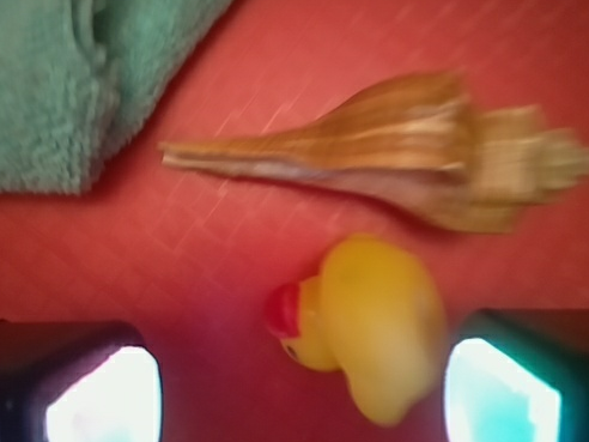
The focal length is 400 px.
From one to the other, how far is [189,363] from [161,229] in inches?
1.22

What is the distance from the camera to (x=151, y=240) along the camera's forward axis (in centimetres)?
8.8

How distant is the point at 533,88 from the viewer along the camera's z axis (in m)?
0.09

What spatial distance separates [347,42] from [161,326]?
0.252ft

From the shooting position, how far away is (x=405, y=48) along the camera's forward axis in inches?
3.47

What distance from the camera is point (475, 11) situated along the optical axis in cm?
8.8

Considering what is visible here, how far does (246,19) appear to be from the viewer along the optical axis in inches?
3.40

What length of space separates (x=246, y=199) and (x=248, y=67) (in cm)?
2.9

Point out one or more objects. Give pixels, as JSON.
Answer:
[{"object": "duck", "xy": [372, 326]}, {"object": "beige seashell", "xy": [402, 153]}]

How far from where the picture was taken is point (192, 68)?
8.6 cm

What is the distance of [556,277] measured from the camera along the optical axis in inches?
3.60

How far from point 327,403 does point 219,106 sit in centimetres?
7.1

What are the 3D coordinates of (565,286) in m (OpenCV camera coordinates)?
(0.064, 0.016, 0.092)

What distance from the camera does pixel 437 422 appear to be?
92mm

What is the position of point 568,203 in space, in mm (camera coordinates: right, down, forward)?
(64, -4, 91)
